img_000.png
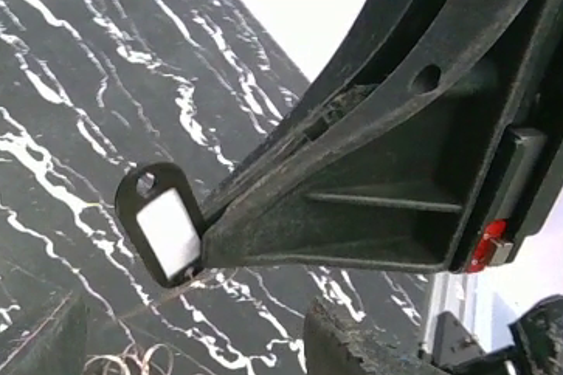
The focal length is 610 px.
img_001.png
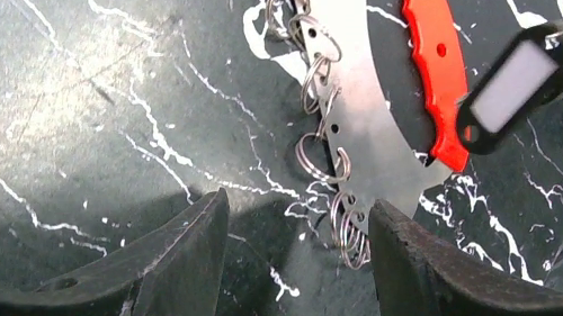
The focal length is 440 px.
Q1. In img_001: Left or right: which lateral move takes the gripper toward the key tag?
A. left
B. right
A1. B

